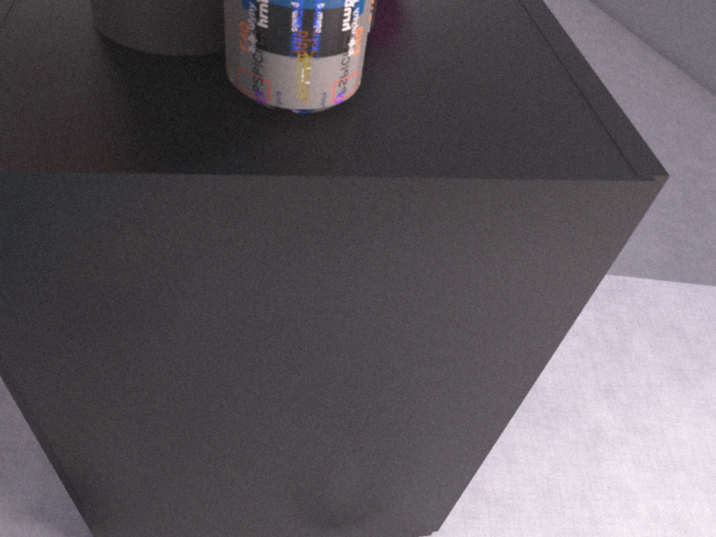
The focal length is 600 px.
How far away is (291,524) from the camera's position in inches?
21.87

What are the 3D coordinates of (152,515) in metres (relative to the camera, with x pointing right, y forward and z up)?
(-0.169, 0.497, -0.203)

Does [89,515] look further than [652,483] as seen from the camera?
No

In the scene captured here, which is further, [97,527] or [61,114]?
[97,527]

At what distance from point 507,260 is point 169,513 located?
0.365m

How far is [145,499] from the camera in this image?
1.551 feet

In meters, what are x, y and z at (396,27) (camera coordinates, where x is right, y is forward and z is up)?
(0.023, 0.349, 0.140)

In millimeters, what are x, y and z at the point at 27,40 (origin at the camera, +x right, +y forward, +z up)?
(-159, 291, 110)

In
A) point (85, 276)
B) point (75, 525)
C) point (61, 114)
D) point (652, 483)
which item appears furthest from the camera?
point (652, 483)

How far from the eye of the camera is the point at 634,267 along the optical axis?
211.8 cm

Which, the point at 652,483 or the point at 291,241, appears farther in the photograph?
the point at 652,483

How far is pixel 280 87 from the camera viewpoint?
263mm

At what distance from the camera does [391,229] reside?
28.1 cm

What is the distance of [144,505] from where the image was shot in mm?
480

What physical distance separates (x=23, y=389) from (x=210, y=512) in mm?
228

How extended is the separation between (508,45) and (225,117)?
0.180 metres

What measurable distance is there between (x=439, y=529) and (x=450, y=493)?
0.117 meters

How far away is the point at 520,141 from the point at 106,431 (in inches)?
12.04

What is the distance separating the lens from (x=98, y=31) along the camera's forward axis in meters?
0.305

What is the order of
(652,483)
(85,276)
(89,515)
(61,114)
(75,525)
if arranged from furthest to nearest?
(652,483) > (75,525) > (89,515) > (85,276) > (61,114)

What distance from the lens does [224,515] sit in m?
0.518

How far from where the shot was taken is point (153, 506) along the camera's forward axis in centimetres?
48.4

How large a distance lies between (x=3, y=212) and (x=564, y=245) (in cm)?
25.6
